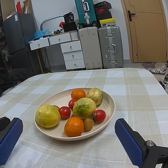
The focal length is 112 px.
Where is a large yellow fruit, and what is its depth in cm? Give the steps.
Position in the image: (47, 116)
Endpoints: (34, 116), (60, 116)
Apparent span = 60 - 34 = 26 px
Physical span ≈ 5.6 cm
Depth = focal length × physical span / apparent span = 112 × 5.6 / 26 = 24.1 cm
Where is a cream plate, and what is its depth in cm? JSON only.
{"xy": [109, 108], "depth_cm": 25.4}
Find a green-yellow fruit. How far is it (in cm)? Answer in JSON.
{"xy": [84, 107], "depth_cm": 22.5}
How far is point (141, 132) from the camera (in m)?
0.170
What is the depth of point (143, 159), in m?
0.051
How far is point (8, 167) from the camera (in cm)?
15.1
